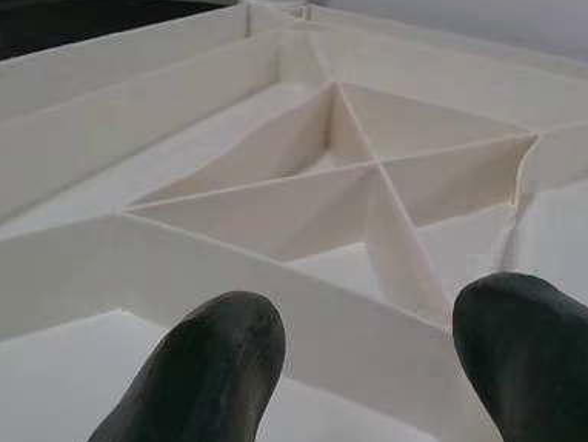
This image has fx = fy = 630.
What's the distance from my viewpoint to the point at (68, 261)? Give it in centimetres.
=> 16.5 centimetres
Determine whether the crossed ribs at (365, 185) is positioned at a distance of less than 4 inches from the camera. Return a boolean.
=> False
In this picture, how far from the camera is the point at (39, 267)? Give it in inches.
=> 6.4 inches
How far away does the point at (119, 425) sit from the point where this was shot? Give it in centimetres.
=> 6.6 centimetres
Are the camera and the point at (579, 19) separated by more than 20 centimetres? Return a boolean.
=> True
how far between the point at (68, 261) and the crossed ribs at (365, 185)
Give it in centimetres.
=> 10.2 centimetres
